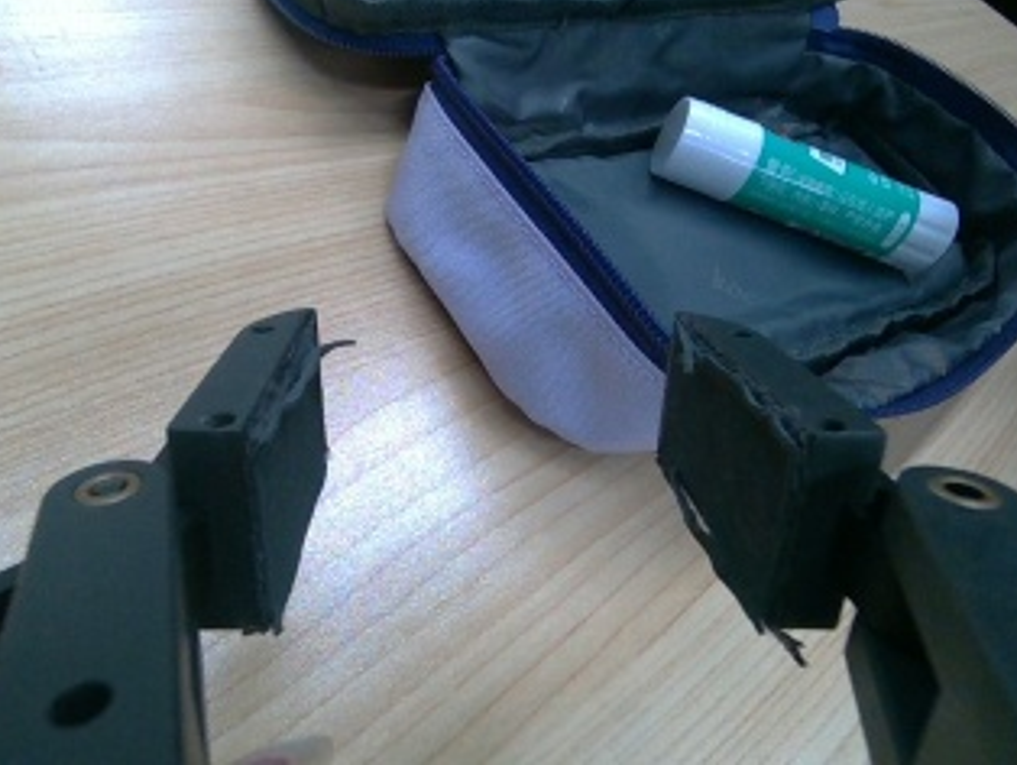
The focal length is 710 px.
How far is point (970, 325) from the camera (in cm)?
20.8
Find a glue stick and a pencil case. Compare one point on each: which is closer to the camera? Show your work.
Glue stick: at (720, 157), depth: about 21.3 cm
Pencil case: at (568, 251), depth: about 15.0 cm
Comparison: 15.0 < 21.3
Answer: pencil case
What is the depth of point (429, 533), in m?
0.150
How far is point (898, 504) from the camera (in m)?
0.070
